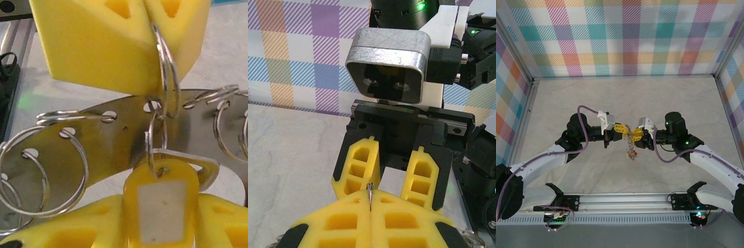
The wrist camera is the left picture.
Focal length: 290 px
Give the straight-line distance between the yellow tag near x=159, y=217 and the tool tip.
Approximately 7 mm.
